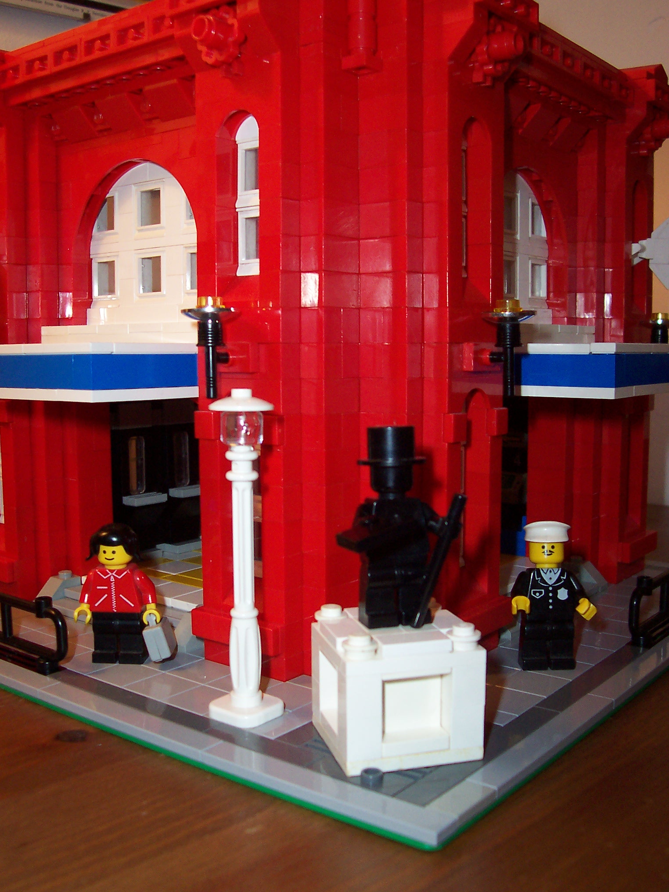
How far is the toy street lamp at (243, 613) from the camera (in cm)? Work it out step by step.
Edge pixels: (246, 388), (246, 727)
Physical span ≈ 8.6 cm
Apparent span = 727 − 388 = 339 px
Focal length ≈ 950 px
Depth = focal length × physical span ÷ apparent span = 950 × 8.6 ÷ 339 = 24.1 cm
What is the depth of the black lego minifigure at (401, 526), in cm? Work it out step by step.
Edge pixels: (413, 429), (359, 615)
Physical span ≈ 4.4 cm
Apparent span = √((413 − 359)² + (615 − 429)²) = 194 px
Depth = focal length × physical span ÷ apparent span = 950 × 4.4 ÷ 194 = 21.5 cm
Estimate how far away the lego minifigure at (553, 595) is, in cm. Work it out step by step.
Edge pixels: (544, 521), (561, 668)
Physical span ≈ 4.3 cm
Apparent span = √((561 − 544)² + (668 − 521)²) = 148 px
Depth = focal length × physical span ÷ apparent span = 950 × 4.3 ÷ 148 = 27.6 cm
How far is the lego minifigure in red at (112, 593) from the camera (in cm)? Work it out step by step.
Edge pixels: (126, 525), (96, 662)
Physical span ≈ 4.2 cm
Apparent span = √((126 − 96)² + (662 − 525)²) = 140 px
Depth = focal length × physical span ÷ apparent span = 950 × 4.2 ÷ 140 = 28.5 cm
